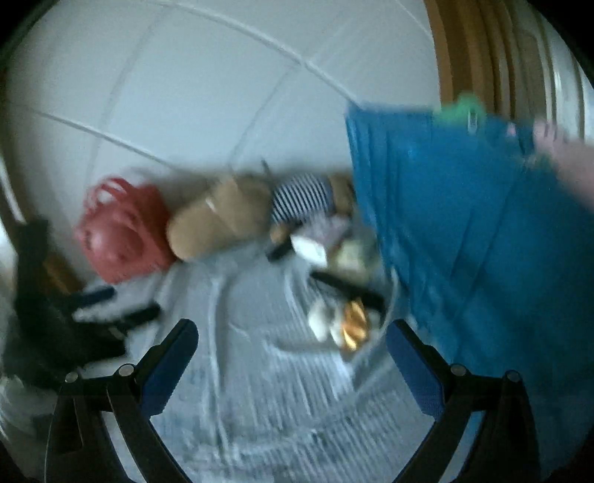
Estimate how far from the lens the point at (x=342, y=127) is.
About 56.7 centimetres.

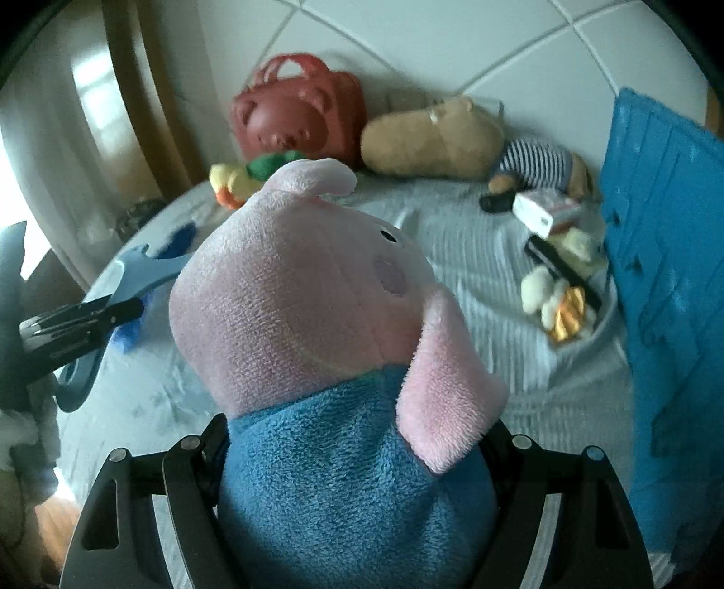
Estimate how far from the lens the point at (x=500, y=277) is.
About 33.5 centimetres.

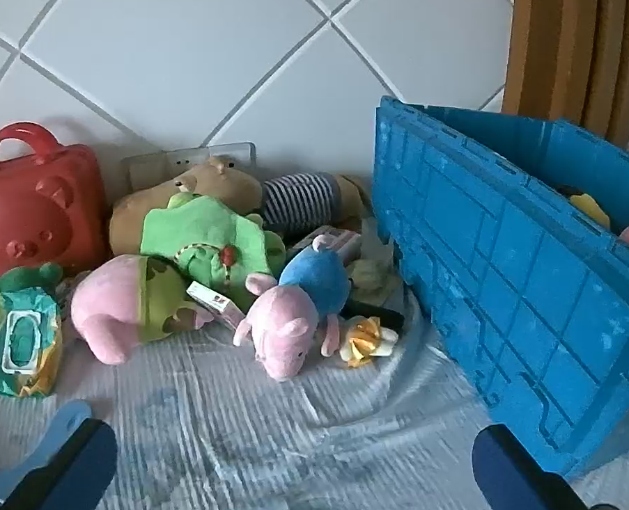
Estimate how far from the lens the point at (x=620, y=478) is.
About 37.6 centimetres.

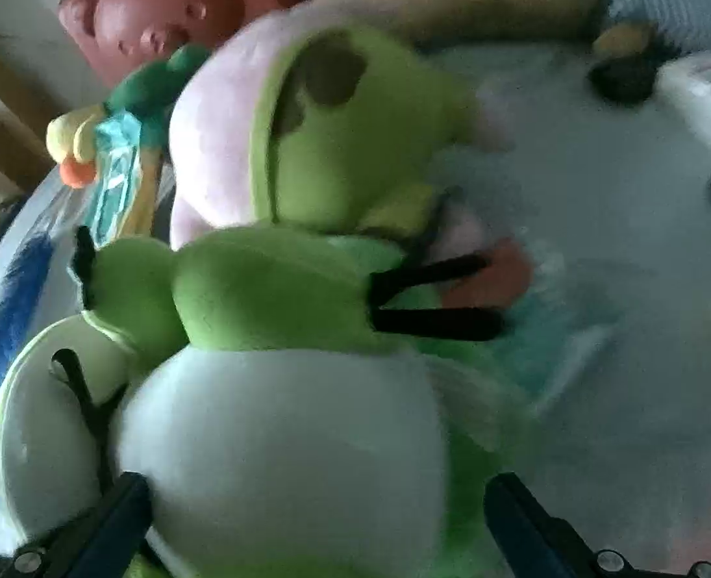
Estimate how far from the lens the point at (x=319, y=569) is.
About 8.4 centimetres.

